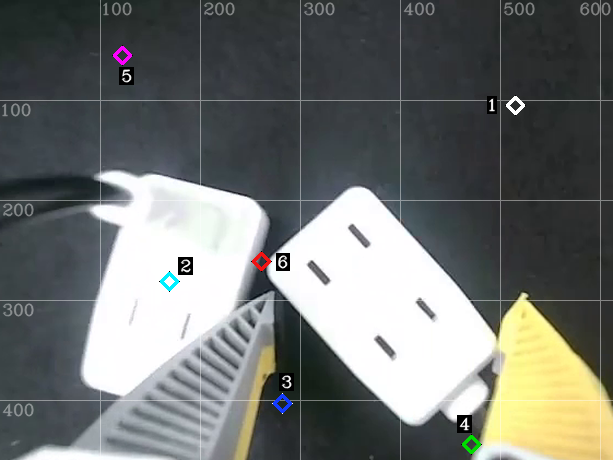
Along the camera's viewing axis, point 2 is 115 mm out.
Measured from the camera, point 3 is 119 mm away.
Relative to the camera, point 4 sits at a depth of 117 mm.
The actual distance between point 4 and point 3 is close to 45 mm.
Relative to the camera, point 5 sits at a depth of 124 mm.
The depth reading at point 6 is 122 mm.
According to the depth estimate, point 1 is 122 mm from the camera.
